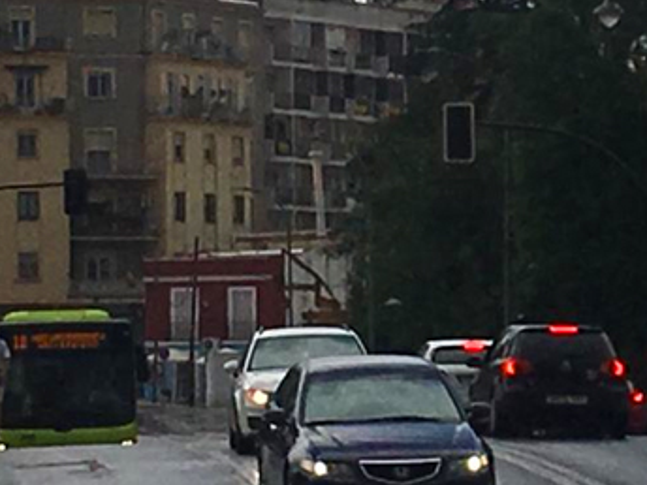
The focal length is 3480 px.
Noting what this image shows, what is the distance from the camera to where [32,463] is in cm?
4247

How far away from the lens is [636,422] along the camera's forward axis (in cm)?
7291

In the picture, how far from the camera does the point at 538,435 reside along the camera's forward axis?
163 ft

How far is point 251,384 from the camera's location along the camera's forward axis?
140 feet

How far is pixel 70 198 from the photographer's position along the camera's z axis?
6293cm

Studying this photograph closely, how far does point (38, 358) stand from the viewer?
59884mm

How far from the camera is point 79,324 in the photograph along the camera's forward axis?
60.0 metres

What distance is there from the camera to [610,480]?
3550 cm

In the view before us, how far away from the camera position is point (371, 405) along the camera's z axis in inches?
1181
